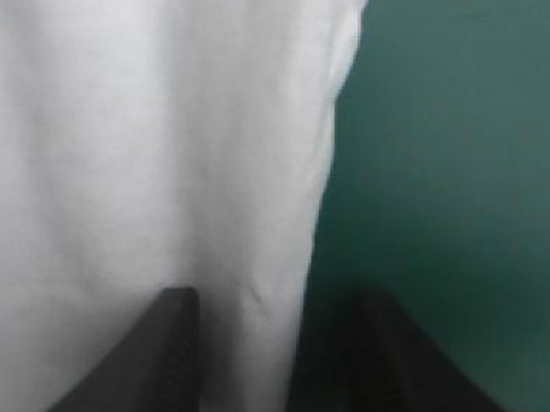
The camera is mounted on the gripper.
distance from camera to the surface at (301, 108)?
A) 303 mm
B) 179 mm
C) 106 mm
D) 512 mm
C
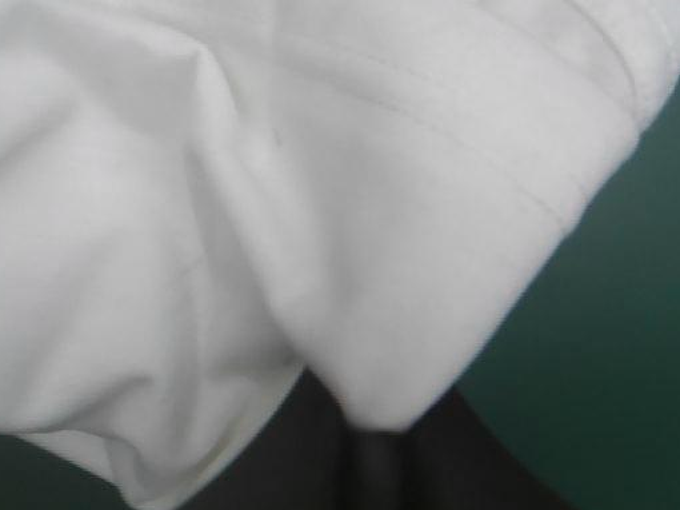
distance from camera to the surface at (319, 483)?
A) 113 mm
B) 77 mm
B
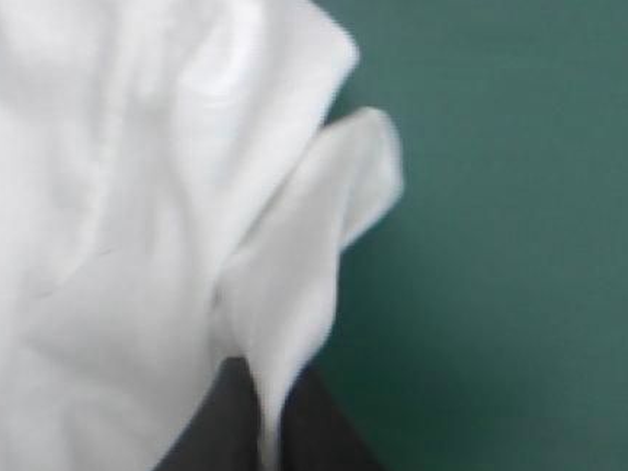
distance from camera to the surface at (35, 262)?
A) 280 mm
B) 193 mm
B
